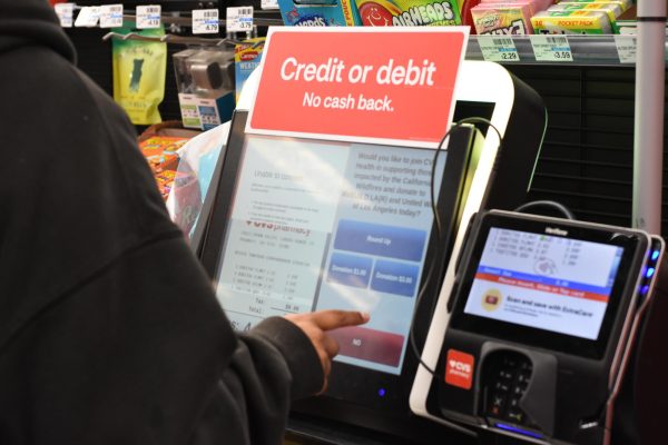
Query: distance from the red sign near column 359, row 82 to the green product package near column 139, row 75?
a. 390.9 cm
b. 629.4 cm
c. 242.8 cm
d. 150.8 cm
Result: d
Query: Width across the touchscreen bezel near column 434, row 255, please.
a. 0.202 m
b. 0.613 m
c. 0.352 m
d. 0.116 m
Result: c
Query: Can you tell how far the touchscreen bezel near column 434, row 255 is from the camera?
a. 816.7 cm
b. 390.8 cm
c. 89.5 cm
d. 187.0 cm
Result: d
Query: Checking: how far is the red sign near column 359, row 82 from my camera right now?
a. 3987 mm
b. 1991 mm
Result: b
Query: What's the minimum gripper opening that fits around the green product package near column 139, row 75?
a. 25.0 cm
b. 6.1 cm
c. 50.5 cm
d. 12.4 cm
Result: d
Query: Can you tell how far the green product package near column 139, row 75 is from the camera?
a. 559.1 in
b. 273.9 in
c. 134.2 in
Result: c
